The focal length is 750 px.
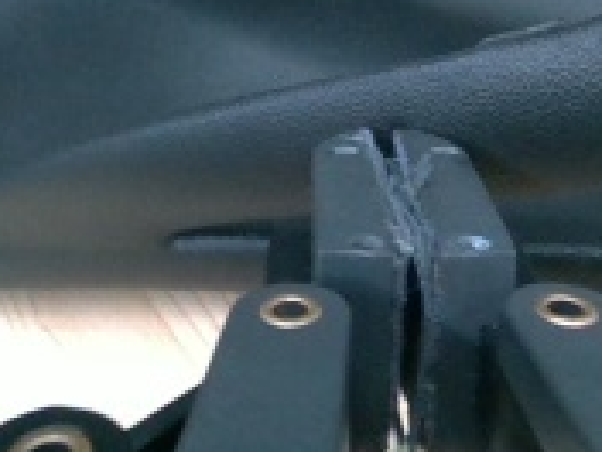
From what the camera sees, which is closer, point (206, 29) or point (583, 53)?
point (583, 53)

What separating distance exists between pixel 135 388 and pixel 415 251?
0.316ft

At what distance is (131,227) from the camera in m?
0.132

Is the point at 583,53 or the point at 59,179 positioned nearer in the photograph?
the point at 583,53

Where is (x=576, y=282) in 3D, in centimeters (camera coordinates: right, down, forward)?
(4.6, 0.9, 12.3)

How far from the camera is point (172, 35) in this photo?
0.166 metres

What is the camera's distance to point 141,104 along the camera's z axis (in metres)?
0.162

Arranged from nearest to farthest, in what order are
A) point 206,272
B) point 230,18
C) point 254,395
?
point 254,395
point 206,272
point 230,18

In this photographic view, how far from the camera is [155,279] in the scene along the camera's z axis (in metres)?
0.146

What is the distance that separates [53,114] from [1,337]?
5.1cm

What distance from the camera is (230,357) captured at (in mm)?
66

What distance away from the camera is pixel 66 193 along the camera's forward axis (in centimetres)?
12.9

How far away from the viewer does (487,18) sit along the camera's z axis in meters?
0.143

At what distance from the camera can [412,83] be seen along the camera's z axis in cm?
9.7

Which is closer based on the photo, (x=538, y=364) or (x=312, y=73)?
(x=538, y=364)

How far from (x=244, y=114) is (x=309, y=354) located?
5.1cm

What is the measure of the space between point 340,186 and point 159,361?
0.283 ft

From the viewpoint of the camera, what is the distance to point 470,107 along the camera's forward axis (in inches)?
3.77

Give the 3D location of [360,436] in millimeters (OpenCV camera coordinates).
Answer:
(6, 22, 81)

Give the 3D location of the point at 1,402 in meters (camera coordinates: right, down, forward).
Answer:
(-0.064, 0.037, 0.165)

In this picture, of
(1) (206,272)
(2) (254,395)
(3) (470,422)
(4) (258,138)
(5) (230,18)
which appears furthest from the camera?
(5) (230,18)
